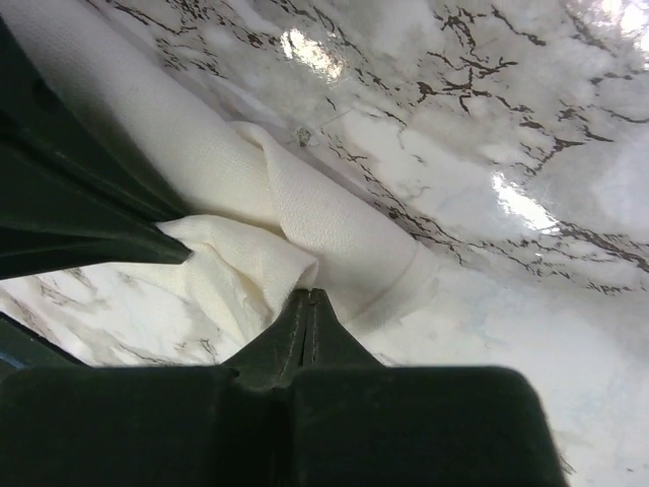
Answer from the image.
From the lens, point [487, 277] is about 0.15 metres away.
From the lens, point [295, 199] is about 0.13 metres away.
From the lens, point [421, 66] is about 0.11 metres away.
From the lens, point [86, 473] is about 0.03 metres away.
